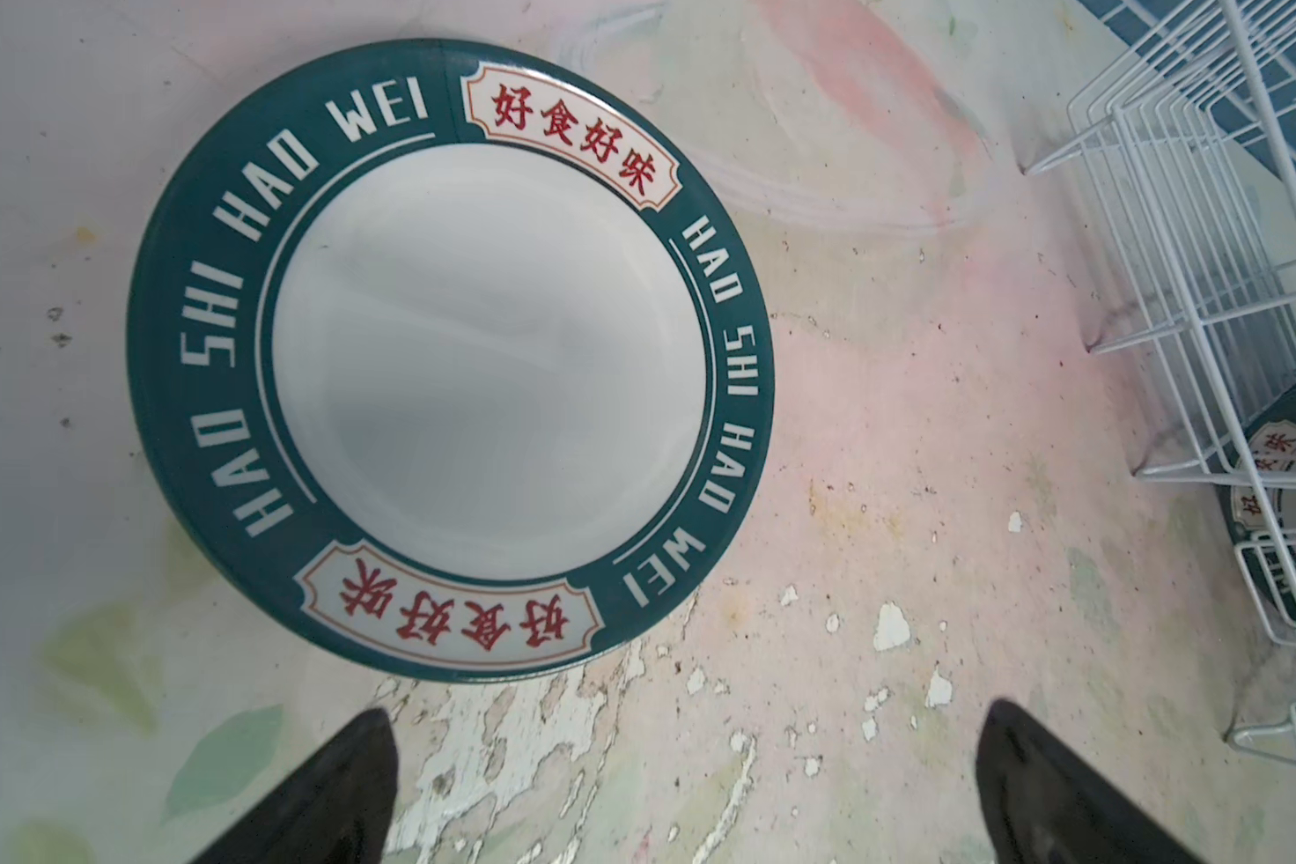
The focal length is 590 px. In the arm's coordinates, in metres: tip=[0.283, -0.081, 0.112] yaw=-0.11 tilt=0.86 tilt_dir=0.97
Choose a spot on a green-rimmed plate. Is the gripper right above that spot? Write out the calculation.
Green-rimmed plate: pixel (446, 360)
Going straight down, the gripper lands at: (537, 663)
Offset right in the image ≈ -0.027 m
Offset up in the image ≈ 0.083 m
Image right, in the arm's axes = (cos(yaw), sin(yaw)) = (cos(-0.11), sin(-0.11)) = (0.994, -0.110)
Image up, in the arm's axes = (-sin(yaw), cos(yaw)) = (0.110, 0.994)
Move = offset right × image right + offset up × image up = -0.027 × (0.994, -0.110) + 0.083 × (0.110, 0.994) = (-0.018, 0.085) m
Target = tip + move = (0.283, -0.081) + (-0.018, 0.085) = (0.265, 0.004) m
Distance to move = √((-0.018)² + 0.085²) = 0.087 m
Lined up (within 0.02 m)? 0.087 ≥ 0.02, so no
